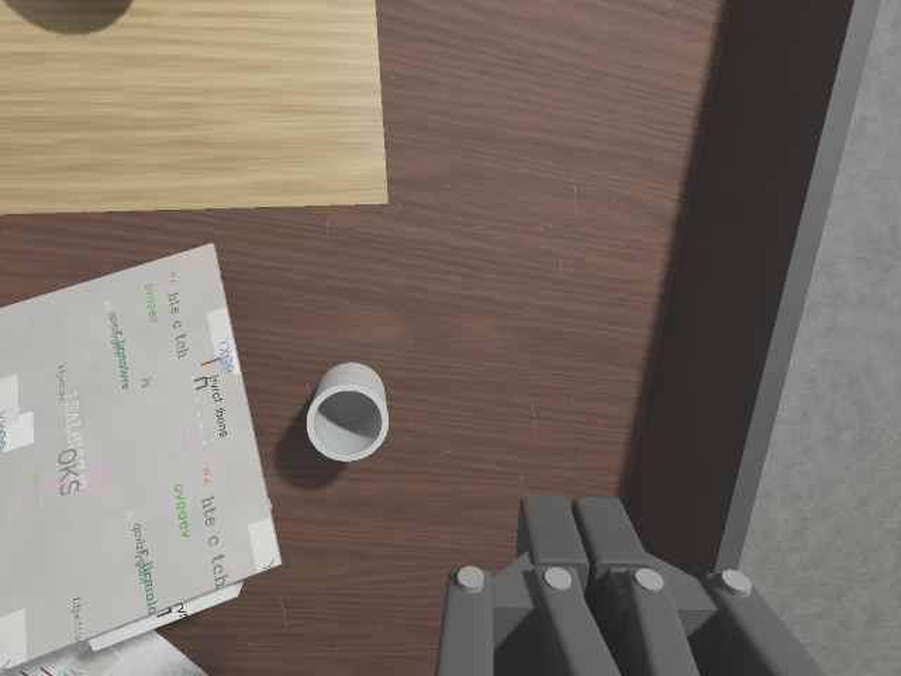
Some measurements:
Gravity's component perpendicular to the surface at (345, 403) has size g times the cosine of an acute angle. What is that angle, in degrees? 0 degrees
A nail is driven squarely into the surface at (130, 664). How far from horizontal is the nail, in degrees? 90 degrees
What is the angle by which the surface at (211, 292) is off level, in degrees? 33 degrees
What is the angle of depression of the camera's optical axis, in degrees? 77 degrees
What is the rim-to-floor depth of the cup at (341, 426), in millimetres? 73 mm
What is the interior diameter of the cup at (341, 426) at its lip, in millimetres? 50 mm
